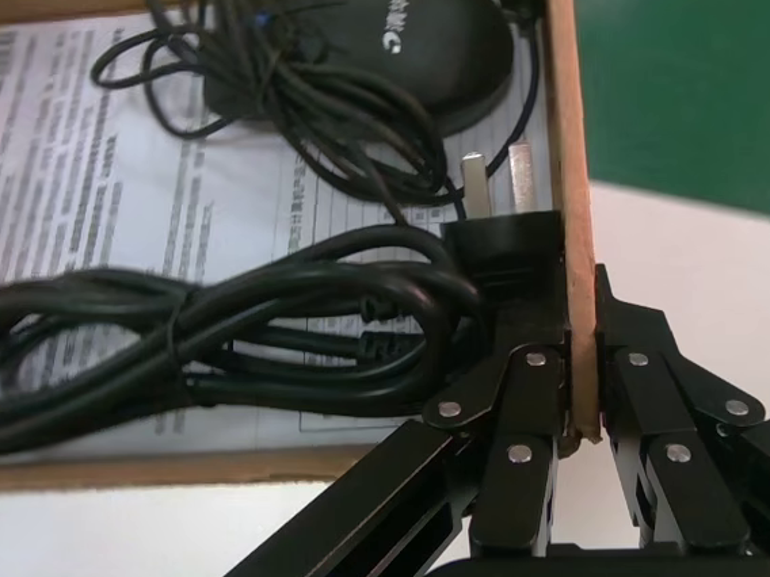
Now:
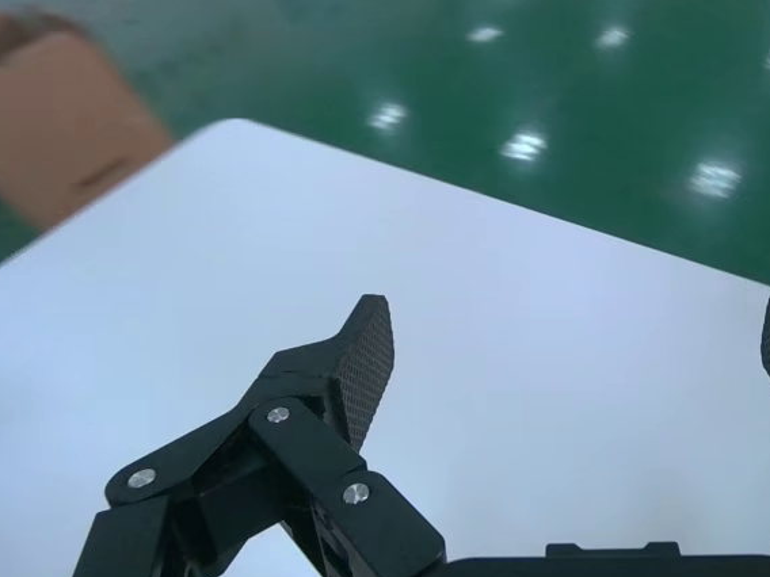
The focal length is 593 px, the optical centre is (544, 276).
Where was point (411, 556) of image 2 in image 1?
on the gripper
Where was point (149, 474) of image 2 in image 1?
on the gripper
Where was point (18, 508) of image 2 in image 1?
out of view
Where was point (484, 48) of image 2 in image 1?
out of view
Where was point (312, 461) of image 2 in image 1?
on the gripper
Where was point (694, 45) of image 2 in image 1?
out of view
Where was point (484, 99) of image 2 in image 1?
out of view
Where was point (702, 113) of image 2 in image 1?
out of view
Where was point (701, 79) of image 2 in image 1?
out of view
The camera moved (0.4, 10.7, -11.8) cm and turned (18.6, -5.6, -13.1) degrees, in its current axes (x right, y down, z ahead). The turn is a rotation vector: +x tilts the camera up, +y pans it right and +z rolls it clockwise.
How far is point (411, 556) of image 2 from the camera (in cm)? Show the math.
Same point in image 1: it moves with the camera, so can't triangulate
Depth ≈ 7.1 cm
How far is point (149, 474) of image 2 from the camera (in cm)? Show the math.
Same point in image 1: it moves with the camera, so can't triangulate
Depth ≈ 8.8 cm
